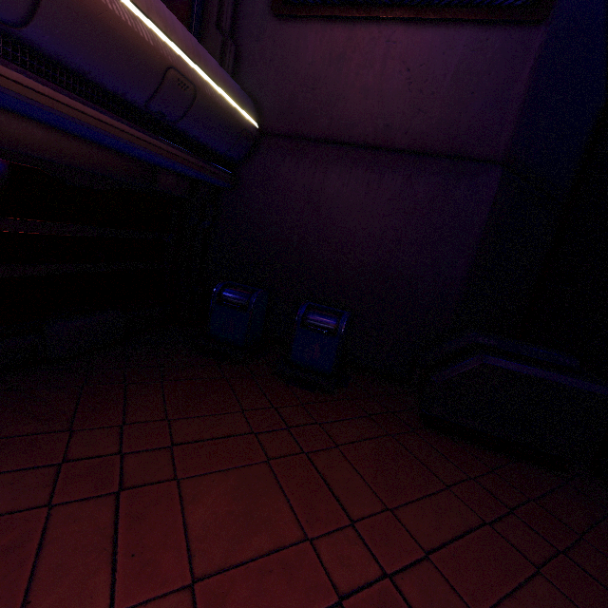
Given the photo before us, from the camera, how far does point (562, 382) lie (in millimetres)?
3760

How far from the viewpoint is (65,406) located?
10.9 feet

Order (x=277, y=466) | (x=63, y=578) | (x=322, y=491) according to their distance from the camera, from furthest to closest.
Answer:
(x=277, y=466), (x=322, y=491), (x=63, y=578)

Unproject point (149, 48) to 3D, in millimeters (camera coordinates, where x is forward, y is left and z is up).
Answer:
(3318, 1685, 2784)

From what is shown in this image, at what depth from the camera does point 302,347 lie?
204 inches

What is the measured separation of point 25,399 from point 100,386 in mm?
694

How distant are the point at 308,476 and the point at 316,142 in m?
5.46

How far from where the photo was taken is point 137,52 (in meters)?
3.23

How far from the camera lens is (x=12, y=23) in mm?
2455

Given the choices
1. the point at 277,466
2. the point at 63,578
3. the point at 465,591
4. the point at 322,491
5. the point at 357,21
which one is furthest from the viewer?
the point at 357,21

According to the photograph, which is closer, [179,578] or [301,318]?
[179,578]

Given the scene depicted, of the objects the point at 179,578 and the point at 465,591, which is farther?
the point at 465,591

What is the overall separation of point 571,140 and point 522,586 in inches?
287

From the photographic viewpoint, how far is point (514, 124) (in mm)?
4797

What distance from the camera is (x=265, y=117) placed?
19.2 feet

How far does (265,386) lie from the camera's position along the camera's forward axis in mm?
4637

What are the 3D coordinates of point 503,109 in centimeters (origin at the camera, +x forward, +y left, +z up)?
(480, -316, 307)

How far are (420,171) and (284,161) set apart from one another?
2.52m

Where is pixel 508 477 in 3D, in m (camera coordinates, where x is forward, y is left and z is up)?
(3.68, -2.48, -2.10)

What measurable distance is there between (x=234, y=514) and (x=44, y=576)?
1.20 meters

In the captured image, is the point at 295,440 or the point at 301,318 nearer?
the point at 295,440

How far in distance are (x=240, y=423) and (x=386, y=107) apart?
554 centimetres

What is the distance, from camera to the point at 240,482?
2.83 metres
